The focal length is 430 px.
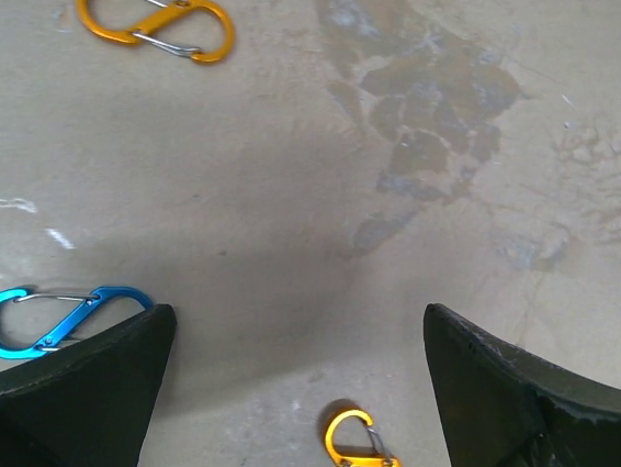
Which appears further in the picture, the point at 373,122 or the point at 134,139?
the point at 373,122

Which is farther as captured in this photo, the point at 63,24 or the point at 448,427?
the point at 63,24

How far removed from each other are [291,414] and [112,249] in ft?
0.301

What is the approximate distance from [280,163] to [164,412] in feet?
0.332

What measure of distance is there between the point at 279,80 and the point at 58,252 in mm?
100

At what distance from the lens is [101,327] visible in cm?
14.7

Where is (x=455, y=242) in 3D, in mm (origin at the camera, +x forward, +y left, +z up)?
(192, -66, -4)

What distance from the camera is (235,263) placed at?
16.1 cm

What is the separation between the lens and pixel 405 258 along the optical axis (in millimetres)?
183

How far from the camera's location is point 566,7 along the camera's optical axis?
21.3 cm

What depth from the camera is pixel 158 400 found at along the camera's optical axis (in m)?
0.152

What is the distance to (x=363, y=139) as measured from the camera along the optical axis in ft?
0.583

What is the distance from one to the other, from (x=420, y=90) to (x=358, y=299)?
0.310 feet

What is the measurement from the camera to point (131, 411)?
11.4cm

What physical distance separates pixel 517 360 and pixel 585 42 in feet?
0.667

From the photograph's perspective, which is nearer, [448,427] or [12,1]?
[448,427]

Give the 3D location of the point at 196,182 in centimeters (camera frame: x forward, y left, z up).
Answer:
(15.7, 4.1, 1.8)

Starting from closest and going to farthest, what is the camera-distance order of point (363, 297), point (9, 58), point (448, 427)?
1. point (448, 427)
2. point (9, 58)
3. point (363, 297)

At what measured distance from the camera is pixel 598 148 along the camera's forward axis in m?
0.220

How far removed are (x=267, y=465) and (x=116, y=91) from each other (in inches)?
5.85

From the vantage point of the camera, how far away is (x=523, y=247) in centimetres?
20.4

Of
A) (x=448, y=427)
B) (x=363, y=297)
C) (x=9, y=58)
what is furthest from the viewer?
(x=363, y=297)

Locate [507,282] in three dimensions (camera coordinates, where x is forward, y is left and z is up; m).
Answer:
(0.201, -0.094, -0.024)
